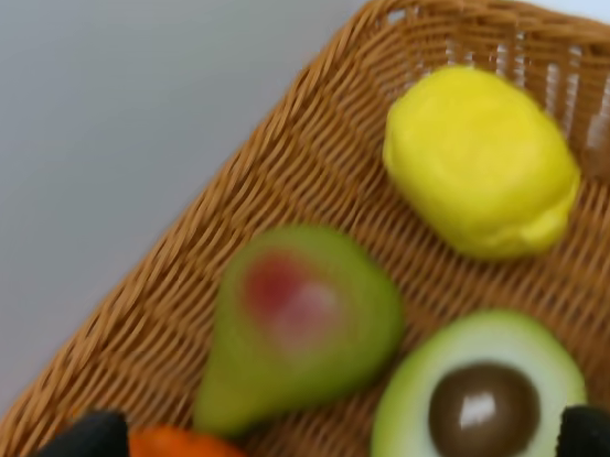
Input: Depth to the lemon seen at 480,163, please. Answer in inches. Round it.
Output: Roughly 9 in.
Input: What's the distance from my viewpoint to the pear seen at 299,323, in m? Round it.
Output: Roughly 0.21 m.
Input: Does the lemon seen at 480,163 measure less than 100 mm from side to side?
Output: Yes.
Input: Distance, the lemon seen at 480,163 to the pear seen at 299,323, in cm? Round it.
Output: Roughly 8 cm.
